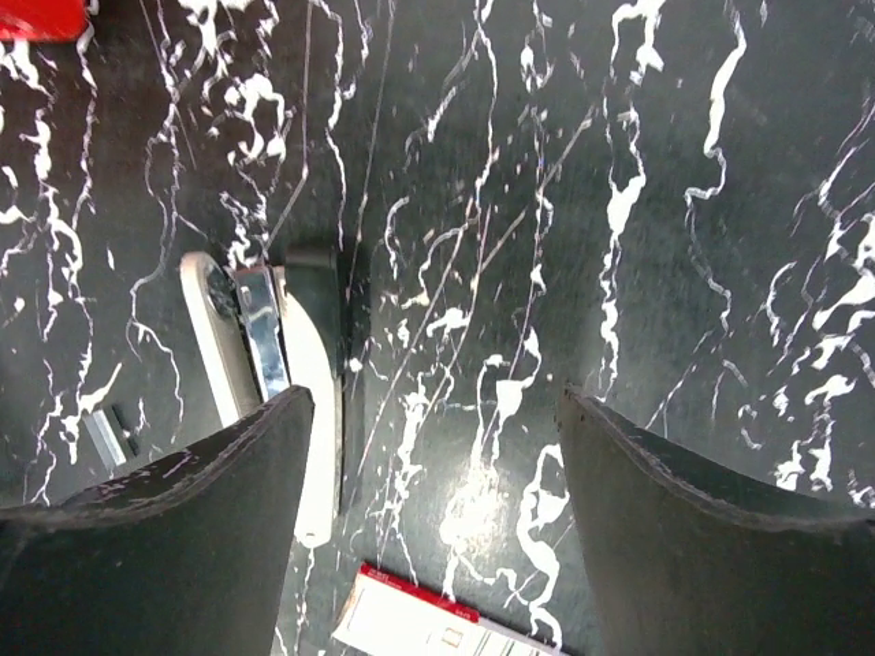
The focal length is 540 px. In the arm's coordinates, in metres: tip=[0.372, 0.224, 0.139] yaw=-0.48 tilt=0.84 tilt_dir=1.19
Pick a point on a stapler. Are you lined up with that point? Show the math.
Stapler: at (317, 369)
Spot straight below the gripper: (465, 363)
Error right in the picture ≈ -0.068 m
Error up in the picture ≈ 0.000 m
Picture right, in the arm's axes = (cos(yaw), sin(yaw)) = (cos(-0.48), sin(-0.48)) = (0.887, -0.462)
Picture up, in the arm's axes = (-sin(yaw), cos(yaw)) = (0.462, 0.887)
Move = error right * picture right + error up * picture up = -0.068 * (0.887, -0.462) + 0.000 * (0.462, 0.887) = (-0.060, 0.031) m
New position = tip + move = (0.372, 0.224) + (-0.060, 0.031) = (0.312, 0.255) m
Distance to move = sqrt((-0.060)^2 + 0.031^2) = 0.068 m
Lined up (within 0.02 m)? 0.068 >= 0.02, so no
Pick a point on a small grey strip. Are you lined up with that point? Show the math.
Small grey strip: at (107, 438)
Spot straight below the gripper: (465, 363)
Error right in the picture ≈ -0.197 m
Error up in the picture ≈ -0.043 m
Picture right, in the arm's axes = (cos(yaw), sin(yaw)) = (cos(-0.48), sin(-0.48)) = (0.887, -0.462)
Picture up, in the arm's axes = (-sin(yaw), cos(yaw)) = (0.462, 0.887)
Move = error right * picture right + error up * picture up = -0.197 * (0.887, -0.462) + (-0.043) * (0.462, 0.887) = (-0.195, 0.053) m
New position = tip + move = (0.372, 0.224) + (-0.195, 0.053) = (0.177, 0.277) m
Distance to move = sqrt((-0.195)^2 + 0.053^2) = 0.202 m
Lined up (within 0.02 m)? 0.202 >= 0.02, so no
